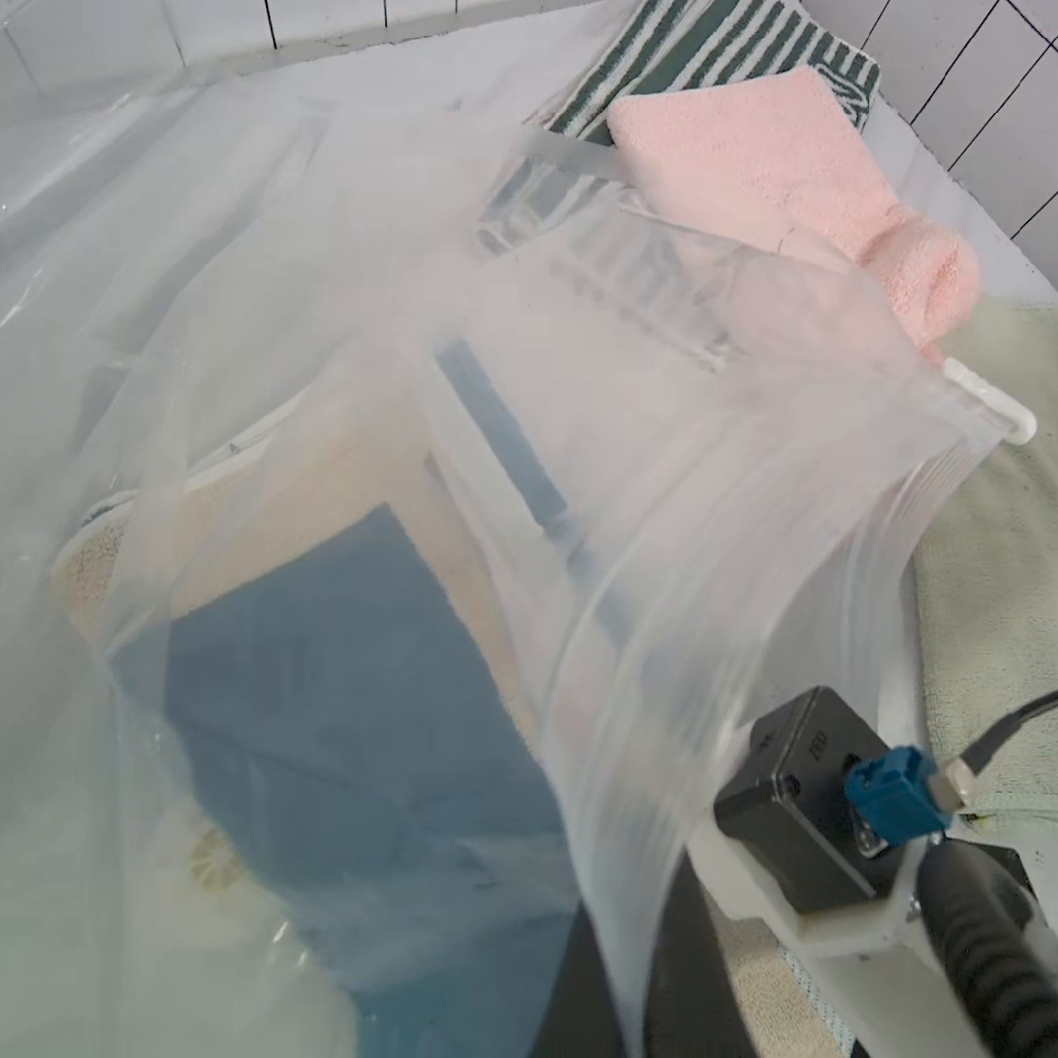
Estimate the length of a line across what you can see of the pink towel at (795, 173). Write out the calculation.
Physical span: about 23.1 cm
Edges: (649, 95), (977, 270)
Span in pixels = sqrt((977 - 649)^2 + (270 - 95)^2) = 372 px
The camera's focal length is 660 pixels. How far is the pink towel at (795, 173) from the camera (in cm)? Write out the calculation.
Depth = focal length * physical span / span in pixels = 660 * 23.1 / 372 = 41.0 cm
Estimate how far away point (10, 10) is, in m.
0.33
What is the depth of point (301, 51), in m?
0.41
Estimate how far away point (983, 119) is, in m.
0.54
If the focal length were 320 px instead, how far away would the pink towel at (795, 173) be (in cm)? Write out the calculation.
Depth = focal length * physical span / span in pixels = 320 * 23.1 / 372 = 19.9 cm
